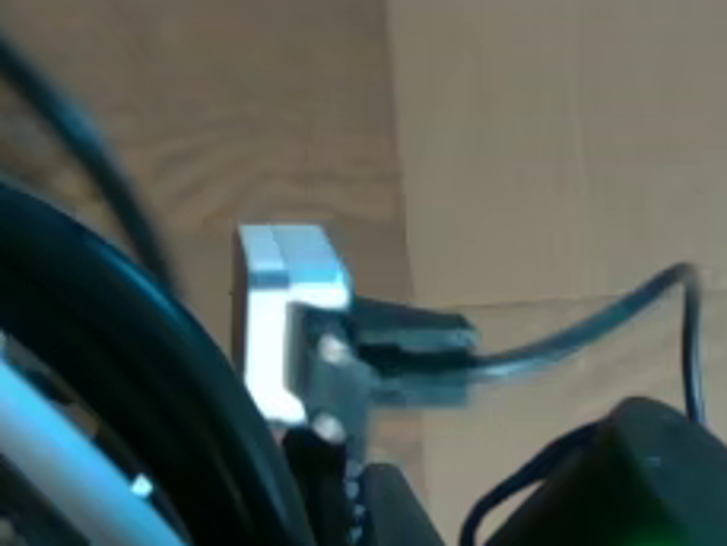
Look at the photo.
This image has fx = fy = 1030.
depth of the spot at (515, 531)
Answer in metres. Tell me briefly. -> About 0.265 meters.
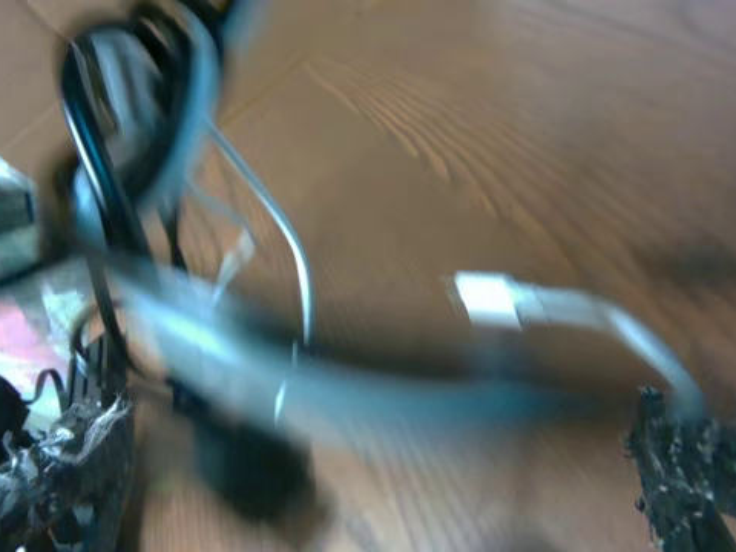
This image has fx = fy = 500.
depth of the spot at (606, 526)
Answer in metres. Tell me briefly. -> About 0.230 meters.
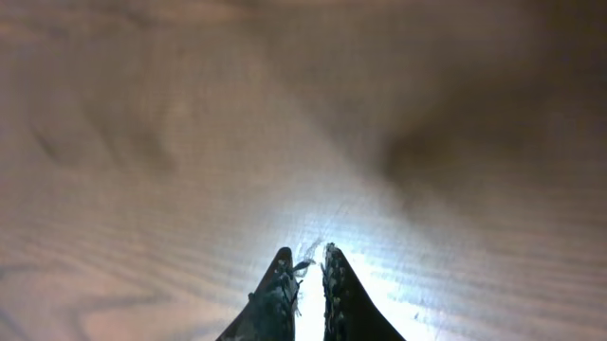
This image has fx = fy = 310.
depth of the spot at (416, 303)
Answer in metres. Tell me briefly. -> About 0.152 meters.
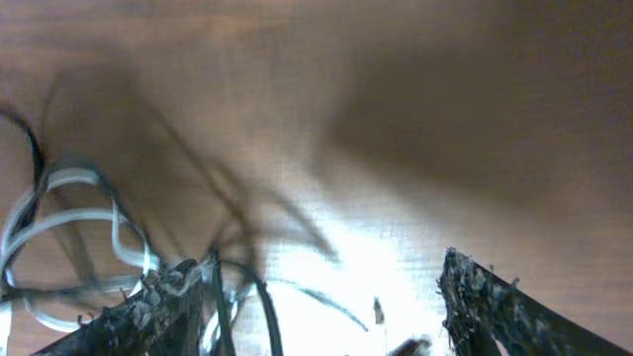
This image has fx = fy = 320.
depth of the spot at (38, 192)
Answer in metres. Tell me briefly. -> About 0.199 meters.
